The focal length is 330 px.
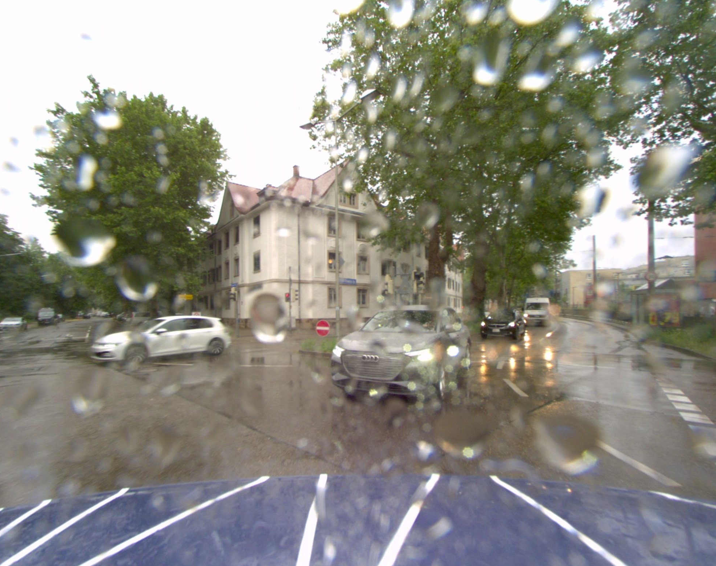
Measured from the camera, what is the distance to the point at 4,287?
4533cm

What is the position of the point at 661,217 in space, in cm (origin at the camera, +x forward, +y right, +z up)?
(1706, 1375, 289)

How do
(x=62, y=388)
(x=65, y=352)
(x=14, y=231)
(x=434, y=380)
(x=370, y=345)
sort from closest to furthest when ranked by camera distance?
1. (x=434, y=380)
2. (x=370, y=345)
3. (x=62, y=388)
4. (x=65, y=352)
5. (x=14, y=231)

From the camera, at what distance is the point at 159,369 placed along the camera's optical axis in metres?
9.44

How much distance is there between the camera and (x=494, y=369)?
924 centimetres

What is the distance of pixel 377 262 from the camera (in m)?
31.2

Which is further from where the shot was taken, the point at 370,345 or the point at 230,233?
the point at 230,233

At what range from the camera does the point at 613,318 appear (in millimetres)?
34464

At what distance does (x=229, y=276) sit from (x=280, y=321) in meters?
11.0

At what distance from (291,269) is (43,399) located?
20.0 metres

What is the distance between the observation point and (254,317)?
27356 millimetres

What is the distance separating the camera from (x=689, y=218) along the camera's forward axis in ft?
52.2

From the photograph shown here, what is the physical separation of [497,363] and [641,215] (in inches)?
501

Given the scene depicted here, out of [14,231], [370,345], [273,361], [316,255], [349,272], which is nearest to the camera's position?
[370,345]

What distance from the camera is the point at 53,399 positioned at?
577cm

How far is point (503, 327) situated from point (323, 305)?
13.9m

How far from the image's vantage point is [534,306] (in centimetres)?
3222

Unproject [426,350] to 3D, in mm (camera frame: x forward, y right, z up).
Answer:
(5430, 1073, -1105)

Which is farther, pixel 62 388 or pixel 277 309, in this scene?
pixel 277 309

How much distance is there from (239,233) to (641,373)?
31.5 metres

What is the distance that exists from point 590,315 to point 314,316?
1495 inches

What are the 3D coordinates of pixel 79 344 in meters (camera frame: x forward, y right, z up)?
(16.84, -15.64, -3.41)
